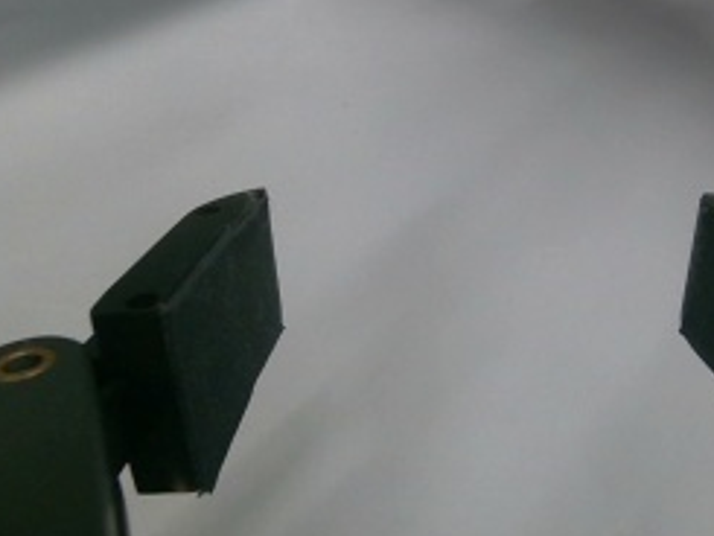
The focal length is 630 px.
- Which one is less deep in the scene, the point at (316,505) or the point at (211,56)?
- Between the point at (316,505) and the point at (211,56), the one closer to the camera is the point at (316,505).
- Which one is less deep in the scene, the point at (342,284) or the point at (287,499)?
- Between the point at (342,284) and the point at (287,499), the one closer to the camera is the point at (287,499).
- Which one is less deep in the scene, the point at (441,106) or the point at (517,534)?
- Between the point at (441,106) and the point at (517,534), the one closer to the camera is the point at (517,534).
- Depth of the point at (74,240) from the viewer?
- Seen from the camera, the point at (74,240) lies at a depth of 16 centimeters.
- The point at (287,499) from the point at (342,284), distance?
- In the real scene, the point at (287,499) and the point at (342,284) are separated by 5 centimeters, point to point.
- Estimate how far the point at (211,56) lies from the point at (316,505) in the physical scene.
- A string stretched from the point at (316,505) to the point at (211,56) would measure 13 centimeters.
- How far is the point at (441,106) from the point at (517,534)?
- The point at (517,534) lies at a distance from the point at (441,106) of about 13 centimeters.
